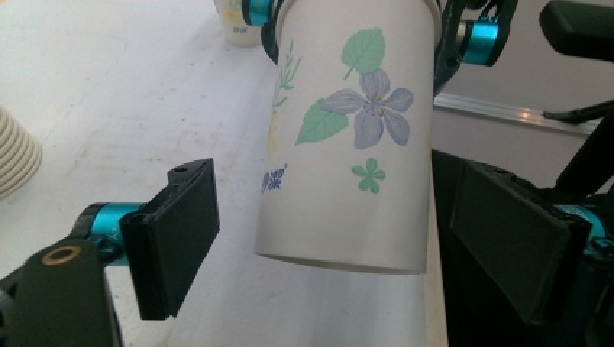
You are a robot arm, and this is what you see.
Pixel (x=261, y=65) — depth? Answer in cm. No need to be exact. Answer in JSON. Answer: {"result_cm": 32}
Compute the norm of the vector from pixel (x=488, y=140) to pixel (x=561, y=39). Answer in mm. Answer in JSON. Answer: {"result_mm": 785}
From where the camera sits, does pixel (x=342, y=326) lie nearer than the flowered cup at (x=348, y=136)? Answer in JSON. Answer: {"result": false}
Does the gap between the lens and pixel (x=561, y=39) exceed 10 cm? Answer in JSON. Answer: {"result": true}
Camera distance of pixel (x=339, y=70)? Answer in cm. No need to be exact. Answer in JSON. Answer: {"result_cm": 10}
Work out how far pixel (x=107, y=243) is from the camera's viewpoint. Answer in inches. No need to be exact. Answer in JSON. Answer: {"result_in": 3}
